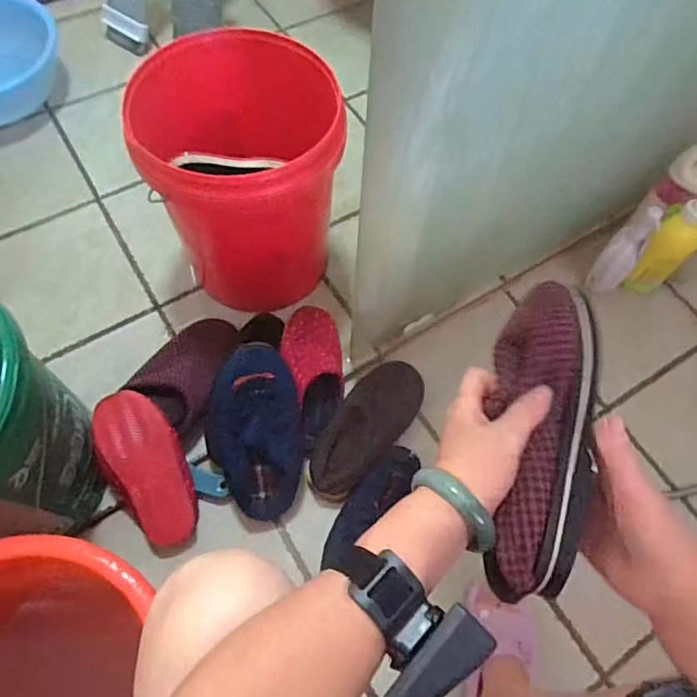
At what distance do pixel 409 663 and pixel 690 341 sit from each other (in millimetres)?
957

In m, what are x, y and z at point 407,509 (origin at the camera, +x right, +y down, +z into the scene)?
(0.039, 0.105, 0.341)

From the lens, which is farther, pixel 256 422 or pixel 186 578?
pixel 256 422

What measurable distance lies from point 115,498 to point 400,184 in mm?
638

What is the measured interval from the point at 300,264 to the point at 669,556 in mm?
736

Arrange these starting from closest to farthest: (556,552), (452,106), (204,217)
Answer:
(556,552)
(452,106)
(204,217)

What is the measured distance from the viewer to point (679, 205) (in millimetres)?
908

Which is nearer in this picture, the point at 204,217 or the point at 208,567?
the point at 208,567

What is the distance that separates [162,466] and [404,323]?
18.24 inches

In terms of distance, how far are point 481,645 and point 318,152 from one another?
577mm

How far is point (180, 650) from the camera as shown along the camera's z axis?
32.4 centimetres

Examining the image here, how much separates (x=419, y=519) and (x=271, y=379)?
494mm

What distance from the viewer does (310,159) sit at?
2.216 ft

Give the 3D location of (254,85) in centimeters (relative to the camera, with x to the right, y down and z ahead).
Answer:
(-14.8, -41.7, 82.9)

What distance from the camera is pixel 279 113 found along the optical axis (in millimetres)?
887

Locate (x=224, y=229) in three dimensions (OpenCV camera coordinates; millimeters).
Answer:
(-188, -182, 798)

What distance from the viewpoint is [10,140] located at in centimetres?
111.7

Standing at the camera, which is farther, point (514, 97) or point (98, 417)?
point (98, 417)

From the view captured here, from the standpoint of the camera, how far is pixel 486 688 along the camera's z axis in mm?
690

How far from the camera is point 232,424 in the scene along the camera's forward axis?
782 mm

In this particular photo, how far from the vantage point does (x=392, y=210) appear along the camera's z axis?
2.029 ft

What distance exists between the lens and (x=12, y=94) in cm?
113.5

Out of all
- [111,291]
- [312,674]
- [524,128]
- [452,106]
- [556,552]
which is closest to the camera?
[312,674]
